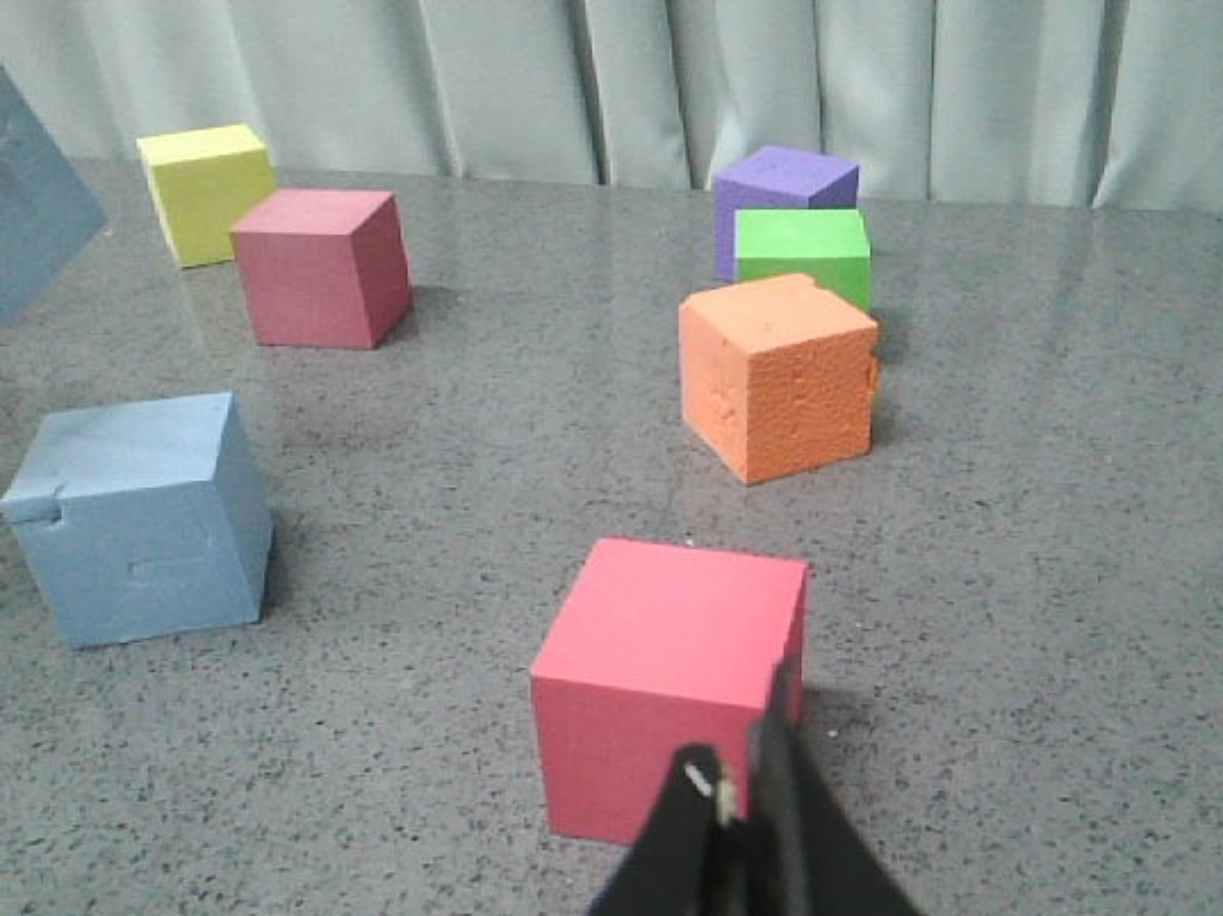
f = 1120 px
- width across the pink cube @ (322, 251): 8.2 cm
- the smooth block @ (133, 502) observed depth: 35.5 cm
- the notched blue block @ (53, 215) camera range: 36.9 cm
